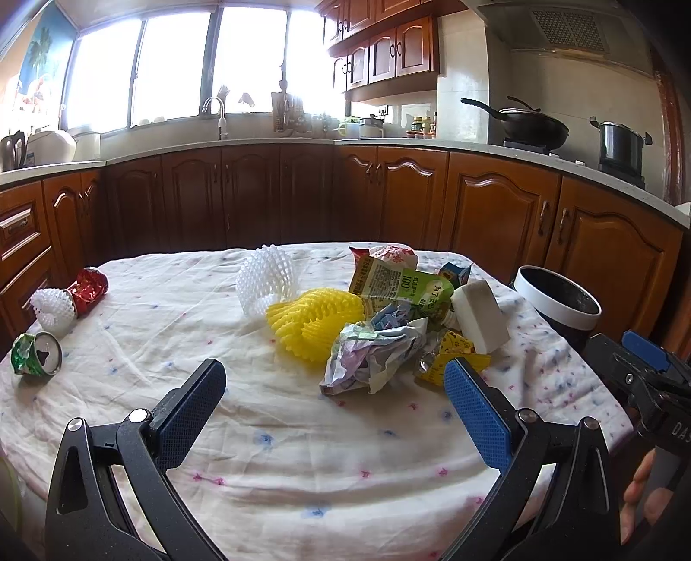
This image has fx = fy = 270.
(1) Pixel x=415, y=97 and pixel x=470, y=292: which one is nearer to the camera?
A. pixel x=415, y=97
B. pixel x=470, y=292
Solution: B
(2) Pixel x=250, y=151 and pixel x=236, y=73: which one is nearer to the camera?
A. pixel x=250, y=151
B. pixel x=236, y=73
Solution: A
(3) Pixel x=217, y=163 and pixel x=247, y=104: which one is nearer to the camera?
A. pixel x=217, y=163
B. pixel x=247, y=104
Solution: A
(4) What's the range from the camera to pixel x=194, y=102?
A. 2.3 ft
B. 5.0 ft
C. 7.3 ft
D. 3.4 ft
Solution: B
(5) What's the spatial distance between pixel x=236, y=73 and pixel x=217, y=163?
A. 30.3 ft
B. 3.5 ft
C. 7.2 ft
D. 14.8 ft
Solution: B
